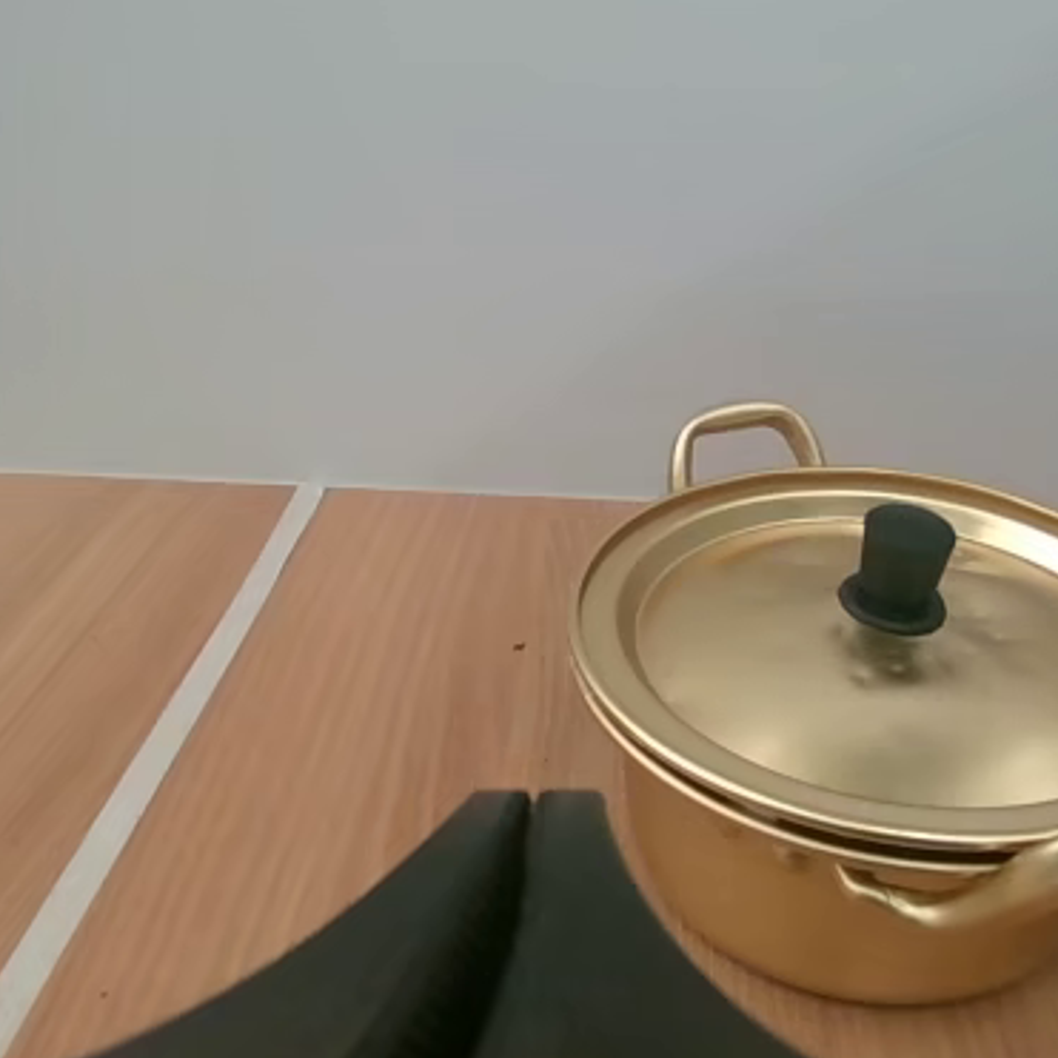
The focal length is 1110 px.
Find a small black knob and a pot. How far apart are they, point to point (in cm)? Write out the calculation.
Small black knob: at (894, 594), depth ≈ 27.6 cm
Pot: at (916, 714), depth ≈ 25.4 cm
Offset across the image ≈ 2.7 cm
Depth offset = 27.6 - 25.4 = 2.2 cm
Total distance = √(offset across the image² + depth offset²) = √(2.7² + 2.2²) = 3.5 cm
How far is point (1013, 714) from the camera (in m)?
0.255
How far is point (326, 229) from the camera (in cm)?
43.7
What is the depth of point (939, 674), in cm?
26.4
